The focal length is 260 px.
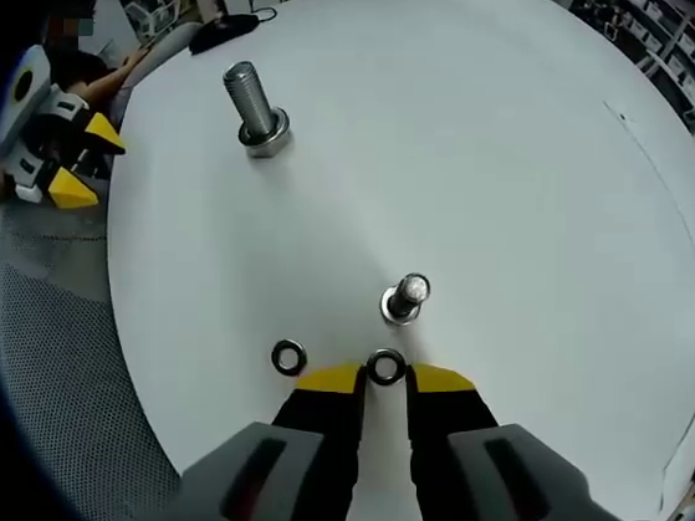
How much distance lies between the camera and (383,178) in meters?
0.15

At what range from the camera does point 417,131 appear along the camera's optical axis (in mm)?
163

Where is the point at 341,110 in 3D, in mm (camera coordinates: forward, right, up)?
(175, -7, 113)

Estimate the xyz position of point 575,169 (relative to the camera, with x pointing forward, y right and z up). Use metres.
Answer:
(0.144, 0.185, 0.074)

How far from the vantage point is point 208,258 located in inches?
5.98

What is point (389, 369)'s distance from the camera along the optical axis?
4.90 inches

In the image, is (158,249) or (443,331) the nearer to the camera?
(443,331)

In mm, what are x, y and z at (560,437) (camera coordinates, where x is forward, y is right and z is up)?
(96, 132, -119)

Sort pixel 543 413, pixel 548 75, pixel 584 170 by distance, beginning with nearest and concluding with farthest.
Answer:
pixel 543 413
pixel 584 170
pixel 548 75

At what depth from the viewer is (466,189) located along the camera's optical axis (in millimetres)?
147

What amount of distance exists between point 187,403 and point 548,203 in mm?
278

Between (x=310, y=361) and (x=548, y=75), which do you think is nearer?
(x=310, y=361)

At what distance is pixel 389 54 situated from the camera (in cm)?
19.5

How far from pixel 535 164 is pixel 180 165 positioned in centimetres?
28.3

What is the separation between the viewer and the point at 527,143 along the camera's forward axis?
0.15 meters

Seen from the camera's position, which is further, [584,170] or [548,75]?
[548,75]

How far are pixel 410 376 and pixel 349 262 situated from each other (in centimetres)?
6.8

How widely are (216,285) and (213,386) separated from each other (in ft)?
0.20

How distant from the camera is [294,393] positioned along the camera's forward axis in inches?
3.20

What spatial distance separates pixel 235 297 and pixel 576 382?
0.722 ft

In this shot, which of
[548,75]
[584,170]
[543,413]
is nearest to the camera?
[543,413]

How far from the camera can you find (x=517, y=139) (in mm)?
155

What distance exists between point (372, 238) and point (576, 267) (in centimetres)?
14.0
